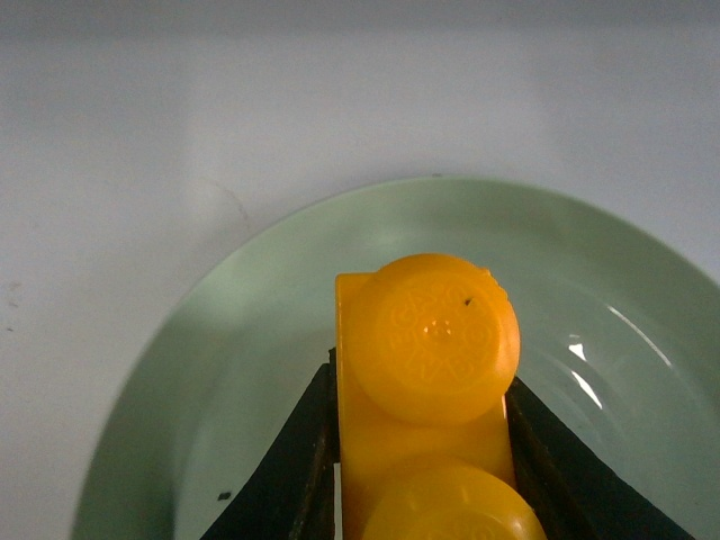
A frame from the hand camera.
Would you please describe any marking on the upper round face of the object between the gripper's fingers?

It has a faint raised pattern arranged around a small central bump, along with a small dark speck.

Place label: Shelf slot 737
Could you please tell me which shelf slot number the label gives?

Slot 737

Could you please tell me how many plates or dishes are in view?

There is one plate or dish in view.

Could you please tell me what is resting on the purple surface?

The surface is actually white or pale grey.

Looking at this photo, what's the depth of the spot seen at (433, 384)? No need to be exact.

Roughly 70 mm.

